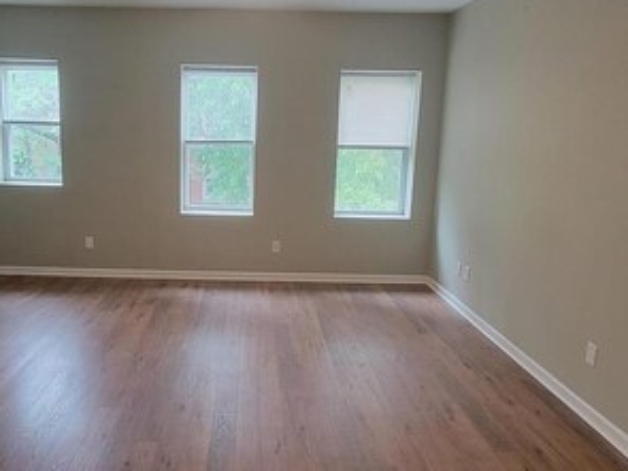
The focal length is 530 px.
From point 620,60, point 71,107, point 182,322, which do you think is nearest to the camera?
point 620,60

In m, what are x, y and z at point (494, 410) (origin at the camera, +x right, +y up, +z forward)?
(0.98, -0.98, 3.13)

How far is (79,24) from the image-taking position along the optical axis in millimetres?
4801

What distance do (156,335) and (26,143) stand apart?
2725mm

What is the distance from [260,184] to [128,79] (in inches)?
65.2

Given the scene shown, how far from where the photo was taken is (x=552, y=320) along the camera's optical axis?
3.49 meters

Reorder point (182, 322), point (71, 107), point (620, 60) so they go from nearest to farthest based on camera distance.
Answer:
point (620, 60) → point (182, 322) → point (71, 107)

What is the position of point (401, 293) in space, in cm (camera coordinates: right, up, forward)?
(81, -57, 537)

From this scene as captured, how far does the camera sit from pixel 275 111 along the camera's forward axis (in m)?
5.23

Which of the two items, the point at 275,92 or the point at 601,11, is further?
the point at 275,92

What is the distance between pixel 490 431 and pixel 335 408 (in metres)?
0.80

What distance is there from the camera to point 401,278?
5757mm

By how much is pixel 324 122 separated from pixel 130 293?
2.53 meters

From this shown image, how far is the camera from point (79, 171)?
5.05m

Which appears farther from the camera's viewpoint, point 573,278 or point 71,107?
point 71,107

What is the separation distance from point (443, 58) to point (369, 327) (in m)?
2.77

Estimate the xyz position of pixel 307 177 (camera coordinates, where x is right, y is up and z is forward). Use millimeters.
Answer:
(-111, 584, 5414)

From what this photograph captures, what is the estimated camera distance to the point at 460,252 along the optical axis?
4.94 meters

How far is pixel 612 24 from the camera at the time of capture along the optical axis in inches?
118

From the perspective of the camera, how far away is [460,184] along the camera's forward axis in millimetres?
4974

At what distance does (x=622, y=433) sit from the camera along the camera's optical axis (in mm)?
2845

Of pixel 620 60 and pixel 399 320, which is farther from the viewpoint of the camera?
pixel 399 320

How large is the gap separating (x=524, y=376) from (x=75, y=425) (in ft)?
9.10
